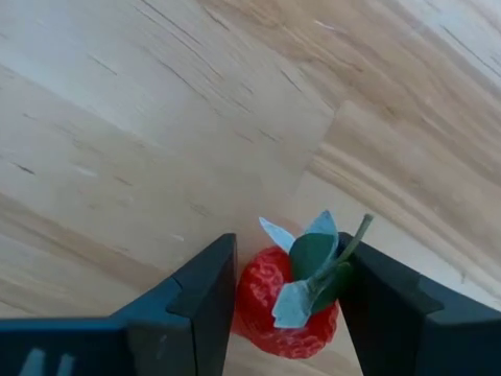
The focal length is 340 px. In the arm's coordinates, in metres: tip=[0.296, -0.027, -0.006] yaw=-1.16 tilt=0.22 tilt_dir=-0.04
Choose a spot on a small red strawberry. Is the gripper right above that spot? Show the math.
Small red strawberry: pixel (281, 303)
Spot straight below the gripper: (289, 247)
Gap right in the image ≈ -0.005 m
Gap up in the image ≈ -0.011 m
Image right, in the arm's axes = (cos(yaw), sin(yaw)) = (cos(-1.16), sin(-1.16)) = (0.399, -0.917)
Image up, in the arm's axes = (-sin(yaw), cos(yaw)) = (0.917, 0.399)
Move = gap right * image right + gap up * image up = -0.005 * (0.399, -0.917) + (-0.011) * (0.917, 0.399) = (-0.012, 0.000) m
Target = tip + move = (0.296, -0.027) + (-0.012, 0.000) = (0.284, -0.027) m
Distance to move = sqrt((-0.012)^2 + 0.000^2) = 0.012 m
Lined up (within 0.02 m)? 0.012 < 0.02, so yes
